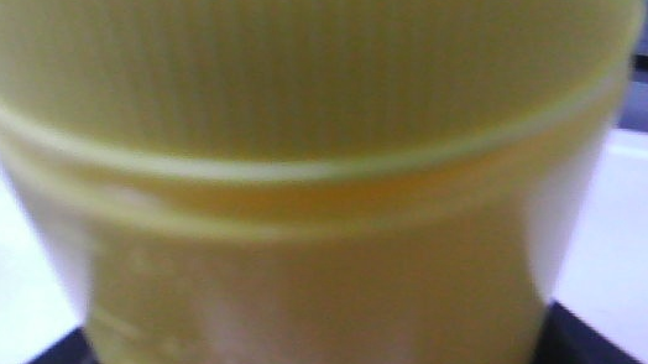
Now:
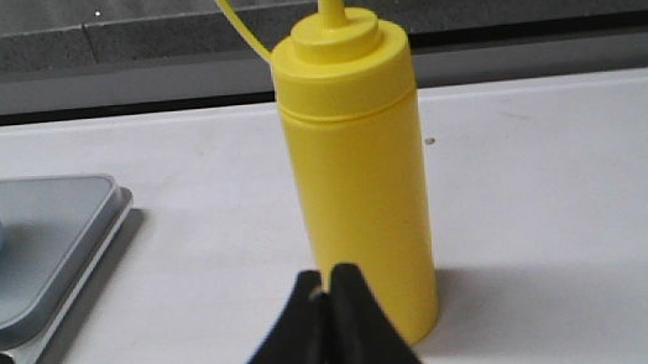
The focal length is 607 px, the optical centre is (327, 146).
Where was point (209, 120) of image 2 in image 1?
hidden
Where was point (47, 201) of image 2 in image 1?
out of view
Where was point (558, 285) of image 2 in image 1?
out of view
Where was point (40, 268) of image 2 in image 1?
out of view
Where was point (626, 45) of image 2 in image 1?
out of view
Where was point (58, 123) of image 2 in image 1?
out of view
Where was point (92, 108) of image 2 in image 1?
out of view
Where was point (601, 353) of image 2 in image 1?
out of view
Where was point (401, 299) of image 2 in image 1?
out of view
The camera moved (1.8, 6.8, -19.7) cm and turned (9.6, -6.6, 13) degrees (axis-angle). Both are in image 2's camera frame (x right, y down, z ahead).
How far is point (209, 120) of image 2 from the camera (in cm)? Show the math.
In image 1: hidden, so can't triangulate
Depth by eye: about 57.8 cm
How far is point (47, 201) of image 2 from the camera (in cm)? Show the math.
In image 1: out of view, so can't triangulate
Depth by eye: about 43.4 cm
